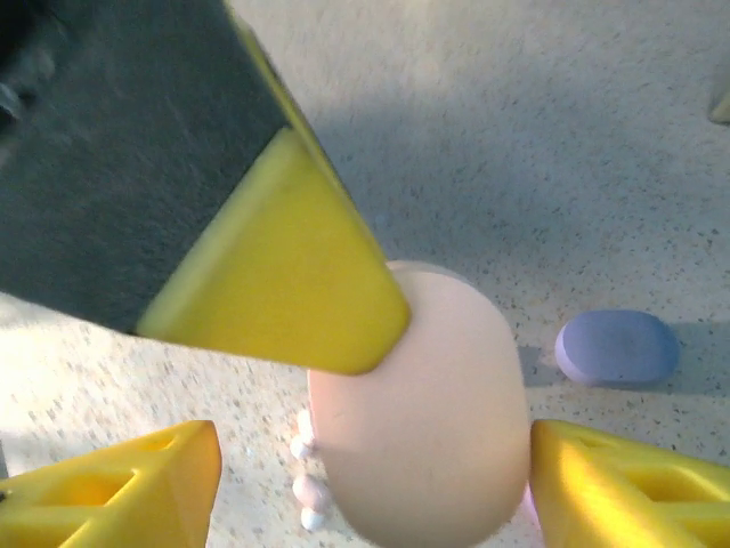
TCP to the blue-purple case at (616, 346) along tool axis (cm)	12.8
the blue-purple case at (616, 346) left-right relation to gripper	right
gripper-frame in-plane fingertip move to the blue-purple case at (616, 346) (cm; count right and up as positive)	(13.1, -6.4)
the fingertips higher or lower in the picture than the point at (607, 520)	higher
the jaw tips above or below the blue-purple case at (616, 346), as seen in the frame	below
